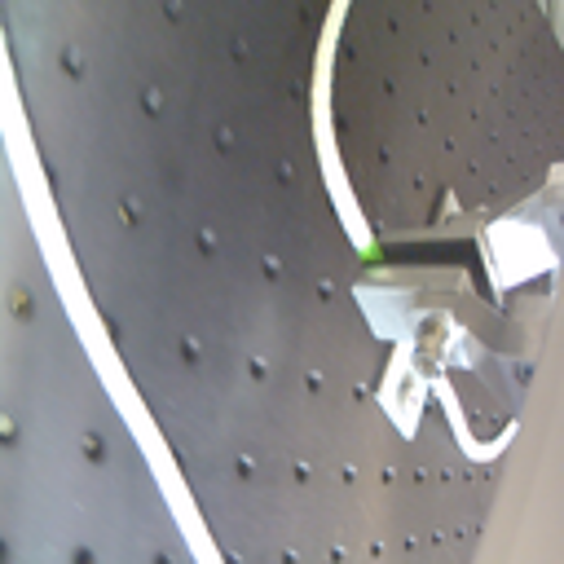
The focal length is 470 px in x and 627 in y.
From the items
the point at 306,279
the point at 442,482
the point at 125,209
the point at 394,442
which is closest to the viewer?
the point at 125,209

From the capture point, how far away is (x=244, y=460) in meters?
0.147

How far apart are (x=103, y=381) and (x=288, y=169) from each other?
80mm

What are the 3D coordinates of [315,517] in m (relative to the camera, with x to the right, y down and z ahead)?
(0.013, 0.064, 0.164)

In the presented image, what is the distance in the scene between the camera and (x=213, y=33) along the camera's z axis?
14.3cm

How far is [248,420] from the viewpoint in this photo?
0.148m

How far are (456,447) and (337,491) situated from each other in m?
0.084

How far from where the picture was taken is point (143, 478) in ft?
0.414

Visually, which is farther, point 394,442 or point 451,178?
point 451,178

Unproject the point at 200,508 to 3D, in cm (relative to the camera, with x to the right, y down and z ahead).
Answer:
(-2.4, 5.1, 13.6)

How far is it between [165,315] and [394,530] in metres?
0.126

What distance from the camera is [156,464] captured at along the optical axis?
12.5 cm

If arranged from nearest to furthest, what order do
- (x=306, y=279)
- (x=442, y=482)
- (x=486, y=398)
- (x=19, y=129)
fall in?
(x=19, y=129)
(x=306, y=279)
(x=442, y=482)
(x=486, y=398)

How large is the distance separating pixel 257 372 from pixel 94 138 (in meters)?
0.074

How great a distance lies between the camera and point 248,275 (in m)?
0.150

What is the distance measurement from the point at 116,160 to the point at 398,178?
12.1cm

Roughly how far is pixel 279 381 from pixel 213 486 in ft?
0.114

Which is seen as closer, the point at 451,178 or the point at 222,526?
the point at 222,526

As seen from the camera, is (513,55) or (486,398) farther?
(513,55)

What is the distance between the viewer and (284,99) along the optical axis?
0.160 m

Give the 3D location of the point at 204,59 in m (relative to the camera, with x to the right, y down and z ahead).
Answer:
(-0.024, -0.054, 0.141)

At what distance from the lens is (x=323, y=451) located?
16.8 centimetres

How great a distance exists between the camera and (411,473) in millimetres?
199
